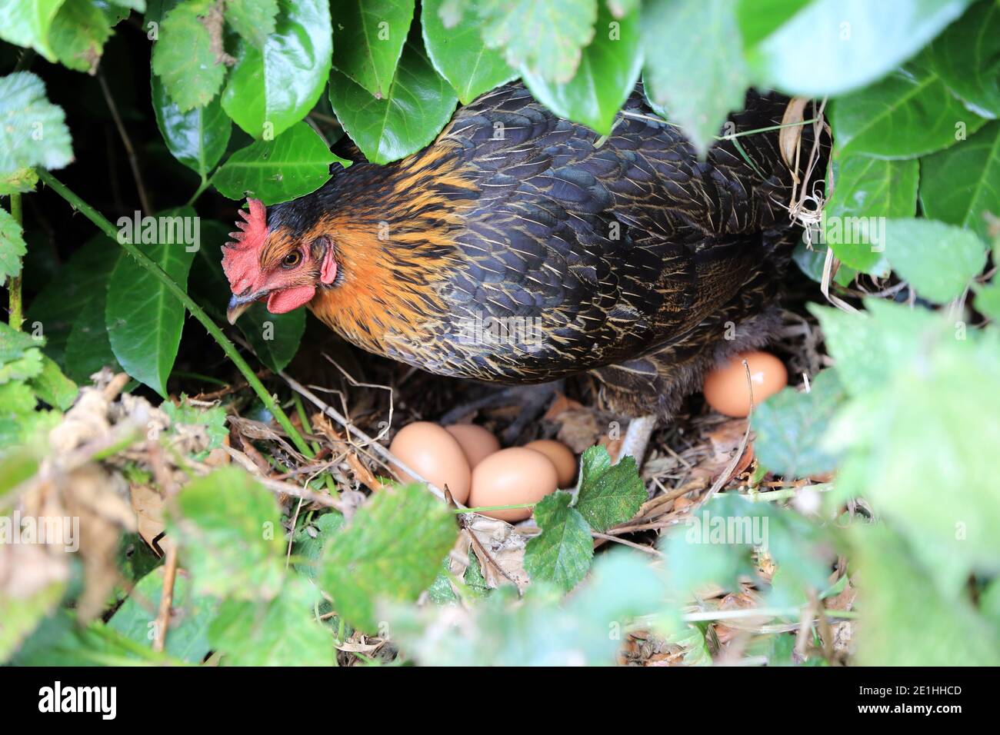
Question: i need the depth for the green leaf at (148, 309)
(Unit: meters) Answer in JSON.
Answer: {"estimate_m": 0.698}

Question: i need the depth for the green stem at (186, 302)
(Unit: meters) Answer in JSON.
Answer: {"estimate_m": 0.674}

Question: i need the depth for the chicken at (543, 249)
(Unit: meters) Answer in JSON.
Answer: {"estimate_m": 0.696}

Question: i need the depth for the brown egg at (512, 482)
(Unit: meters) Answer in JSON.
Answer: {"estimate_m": 0.761}

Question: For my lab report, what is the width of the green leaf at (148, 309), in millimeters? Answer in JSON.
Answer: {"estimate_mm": 45}

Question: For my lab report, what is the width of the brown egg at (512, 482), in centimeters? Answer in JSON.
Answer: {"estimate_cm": 4.6}

